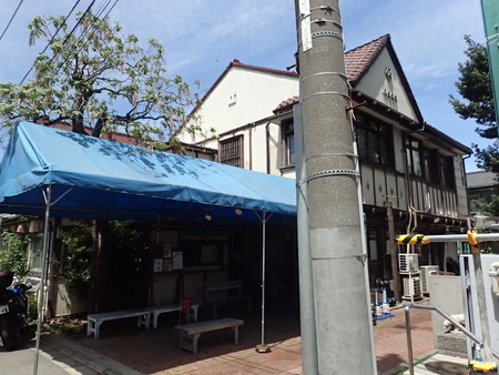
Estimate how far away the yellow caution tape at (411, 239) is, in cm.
403.3
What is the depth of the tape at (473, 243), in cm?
360.0
